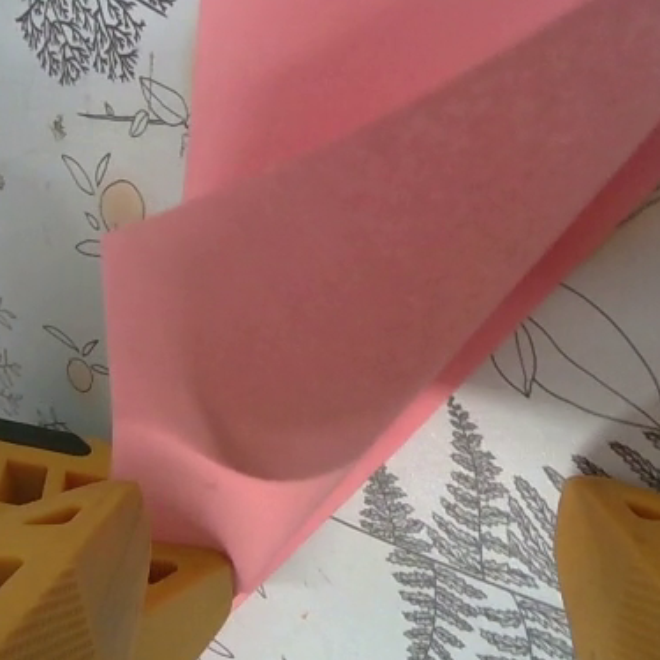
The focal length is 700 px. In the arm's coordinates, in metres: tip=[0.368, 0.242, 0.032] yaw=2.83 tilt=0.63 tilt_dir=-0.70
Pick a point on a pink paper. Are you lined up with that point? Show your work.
Pink paper: pixel (430, 73)
Going straight down, the gripper lands at: (412, 460)
Offset right in the image ~ 0.005 m
Offset up in the image ~ 0.057 m
Image right, in the arm's axes = (cos(yaw), sin(yaw)) = (cos(2.83), sin(2.83)) = (-0.952, 0.307)
Image up, in the arm's axes = (-sin(yaw), cos(yaw)) = (-0.307, -0.952)
Move = offset right * image right + offset up * image up = 0.005 * (-0.952, 0.307) + 0.057 * (-0.307, -0.952) = (-0.022, -0.053) m
Target = tip + move = (0.368, 0.242) + (-0.022, -0.053) = (0.346, 0.189) m
Distance to move = sqrt((-0.022)**2 + (-0.053)**2) = 0.057 m
Lined up (within 0.02 m)? 0.057 >= 0.02, so no
